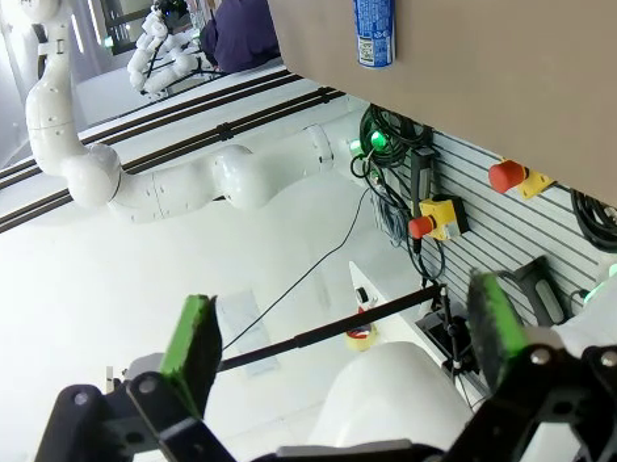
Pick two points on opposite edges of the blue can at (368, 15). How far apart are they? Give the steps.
True size ≈ 4.9 cm
Edges: (354, 17), (392, 14)
Size in the image = √((392 - 354)² + (17 - 14)²) = 38 px
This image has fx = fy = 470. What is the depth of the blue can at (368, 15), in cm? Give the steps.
Distance from the camera = focal length × true size / size in the image = 470 × 4.9 / 38 = 60.6 cm
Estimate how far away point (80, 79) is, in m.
5.625
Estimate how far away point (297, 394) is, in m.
1.748
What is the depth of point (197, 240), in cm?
172.8
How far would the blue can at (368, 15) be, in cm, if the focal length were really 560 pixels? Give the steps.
Distance from the camera = focal length × true size / size in the image = 560 × 4.9 / 38 = 72.2 cm
